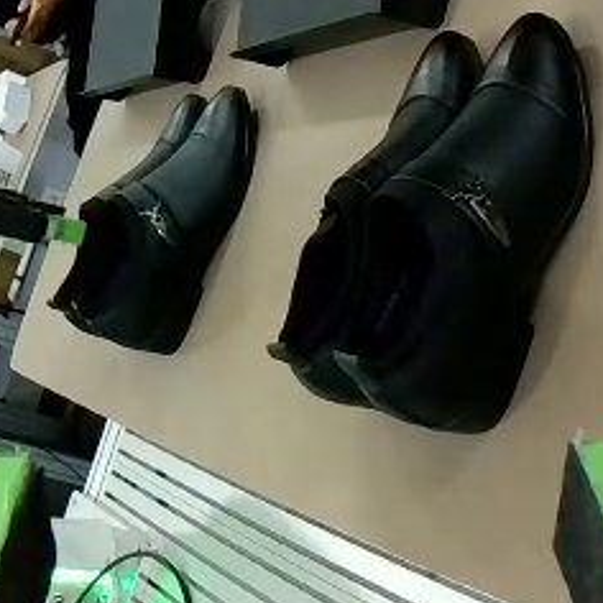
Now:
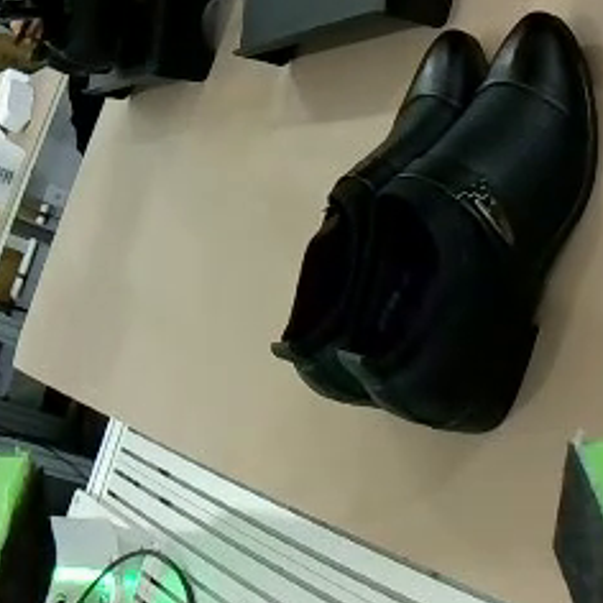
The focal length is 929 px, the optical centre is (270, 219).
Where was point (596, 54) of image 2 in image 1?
[591, 56]
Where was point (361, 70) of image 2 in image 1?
[357, 71]
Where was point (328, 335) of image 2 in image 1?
[325, 337]
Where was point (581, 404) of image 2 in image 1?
[579, 404]
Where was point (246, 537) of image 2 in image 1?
[242, 538]
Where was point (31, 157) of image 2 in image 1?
[29, 158]
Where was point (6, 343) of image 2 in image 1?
[3, 345]
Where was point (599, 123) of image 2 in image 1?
[595, 125]
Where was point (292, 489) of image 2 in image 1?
[289, 490]
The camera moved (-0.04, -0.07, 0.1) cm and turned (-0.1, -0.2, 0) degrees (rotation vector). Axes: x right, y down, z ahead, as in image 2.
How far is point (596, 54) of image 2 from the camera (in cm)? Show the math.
Same point in image 1: (591, 56)
Lens distortion: too large to triangulate
Depth by eye ~ 56.2 cm
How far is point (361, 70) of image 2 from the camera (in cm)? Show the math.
Same point in image 1: (357, 71)
Lens distortion: small
With the camera's turn undone = (357, 71) rotated by (0.1, 0.2, 0) degrees = (360, 69)
Shift in x = 360 - 361 = -1 px, too small to triangulate
Depth by eye ~ 78.6 cm
